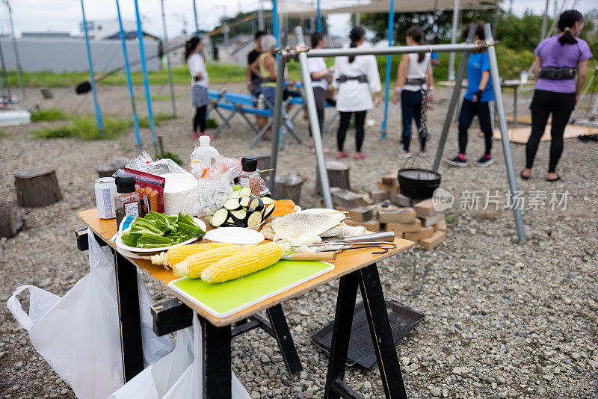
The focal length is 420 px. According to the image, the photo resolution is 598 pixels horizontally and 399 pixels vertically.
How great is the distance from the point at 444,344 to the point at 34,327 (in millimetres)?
2074

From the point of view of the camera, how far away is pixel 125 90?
17766 millimetres

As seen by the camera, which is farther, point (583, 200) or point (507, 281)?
point (583, 200)

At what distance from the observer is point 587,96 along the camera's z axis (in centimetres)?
1178

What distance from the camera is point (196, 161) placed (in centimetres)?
194

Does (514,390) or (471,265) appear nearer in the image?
(514,390)

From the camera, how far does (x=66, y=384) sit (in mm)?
2129

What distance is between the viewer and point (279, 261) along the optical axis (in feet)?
4.77

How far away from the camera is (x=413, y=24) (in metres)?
27.2

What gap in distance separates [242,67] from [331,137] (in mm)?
22509

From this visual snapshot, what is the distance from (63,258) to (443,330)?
301cm

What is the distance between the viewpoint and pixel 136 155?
22.5 feet

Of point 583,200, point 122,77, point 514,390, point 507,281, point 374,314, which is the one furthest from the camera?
point 122,77

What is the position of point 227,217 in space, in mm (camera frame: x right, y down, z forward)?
(-290, 71, 1687)

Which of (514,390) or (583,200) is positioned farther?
(583,200)

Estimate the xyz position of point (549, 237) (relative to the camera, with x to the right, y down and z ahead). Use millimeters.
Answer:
(2244, 344, 3715)

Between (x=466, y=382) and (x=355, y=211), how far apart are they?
176 centimetres

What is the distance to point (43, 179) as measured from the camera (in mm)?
4574

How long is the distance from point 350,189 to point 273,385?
3151 millimetres

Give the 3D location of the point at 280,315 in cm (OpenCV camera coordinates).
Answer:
(-10, 62, 222)

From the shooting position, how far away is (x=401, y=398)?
1.69 meters

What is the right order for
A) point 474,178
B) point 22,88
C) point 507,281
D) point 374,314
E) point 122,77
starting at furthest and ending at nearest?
1. point 122,77
2. point 22,88
3. point 474,178
4. point 507,281
5. point 374,314

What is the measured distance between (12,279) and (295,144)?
518cm
